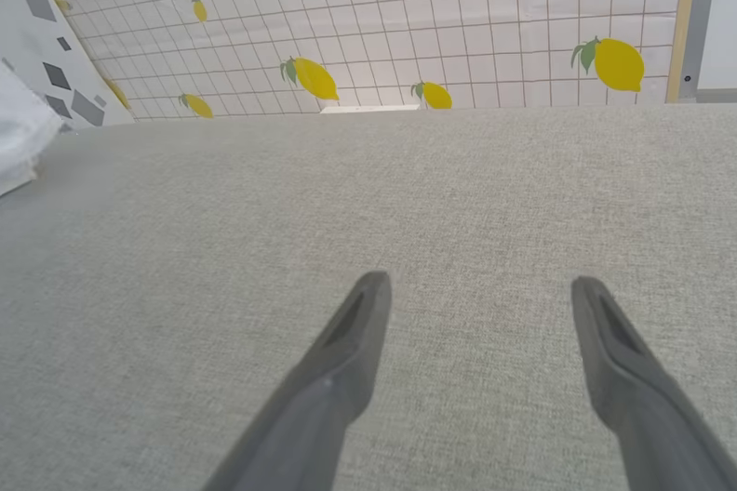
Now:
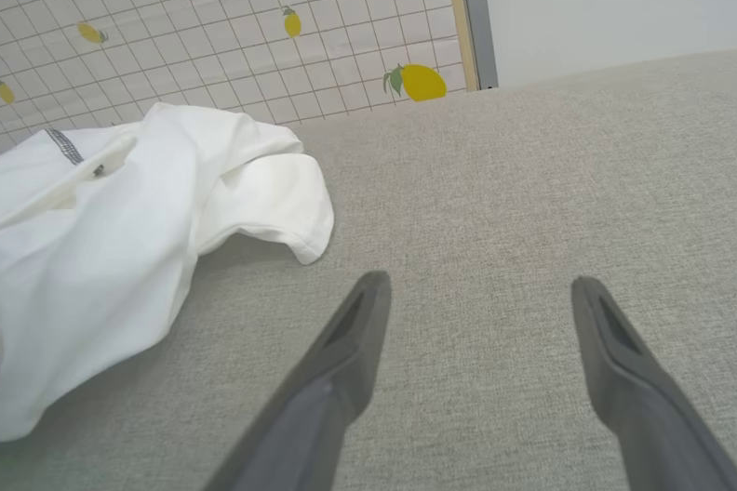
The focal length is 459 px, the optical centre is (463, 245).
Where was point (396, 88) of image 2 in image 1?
[585, 64]
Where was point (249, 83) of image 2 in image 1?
[429, 35]
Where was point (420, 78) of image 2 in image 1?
[615, 57]
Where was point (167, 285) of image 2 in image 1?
moved
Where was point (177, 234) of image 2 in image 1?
moved
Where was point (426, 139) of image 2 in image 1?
[710, 174]
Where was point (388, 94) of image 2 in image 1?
[574, 69]
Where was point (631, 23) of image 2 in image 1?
out of view
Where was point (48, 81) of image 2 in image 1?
[240, 4]
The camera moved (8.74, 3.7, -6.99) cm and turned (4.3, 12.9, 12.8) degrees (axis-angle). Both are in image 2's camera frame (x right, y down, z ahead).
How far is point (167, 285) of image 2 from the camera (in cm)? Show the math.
Match in image 1: it moved, so can't triangulate
Estimated depth ≈ 19.6 cm
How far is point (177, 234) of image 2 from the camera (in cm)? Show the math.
Match in image 1: it moved, so can't triangulate
Estimated depth ≈ 19.9 cm
